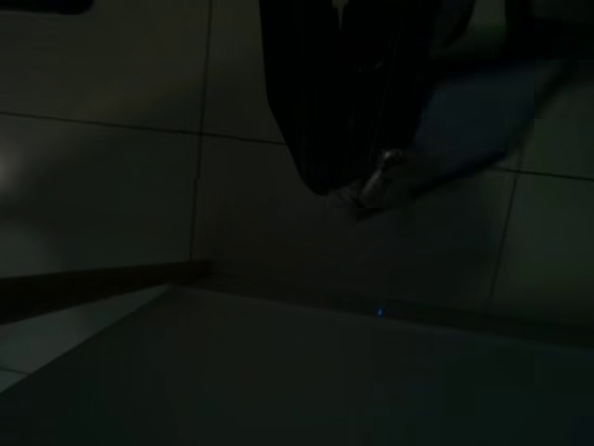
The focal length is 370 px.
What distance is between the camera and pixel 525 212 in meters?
0.639

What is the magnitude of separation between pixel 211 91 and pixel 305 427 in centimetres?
58.3

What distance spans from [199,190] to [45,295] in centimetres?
37.0

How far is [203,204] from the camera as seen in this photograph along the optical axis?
0.722m

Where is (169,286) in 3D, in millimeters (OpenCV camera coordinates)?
(-215, 96, 616)

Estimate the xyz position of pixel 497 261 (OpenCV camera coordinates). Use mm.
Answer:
(361, 58, 661)

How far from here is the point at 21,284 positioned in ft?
1.196

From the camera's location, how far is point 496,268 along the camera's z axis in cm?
66.4

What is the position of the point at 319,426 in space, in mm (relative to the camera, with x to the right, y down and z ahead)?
(18, 163, 302)

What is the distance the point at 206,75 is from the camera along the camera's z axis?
672mm

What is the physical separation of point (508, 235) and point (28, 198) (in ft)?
3.269

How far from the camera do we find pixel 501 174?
62.9 centimetres

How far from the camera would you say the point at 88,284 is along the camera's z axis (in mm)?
449

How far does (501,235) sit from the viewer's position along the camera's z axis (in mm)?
651

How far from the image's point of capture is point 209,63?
666 mm
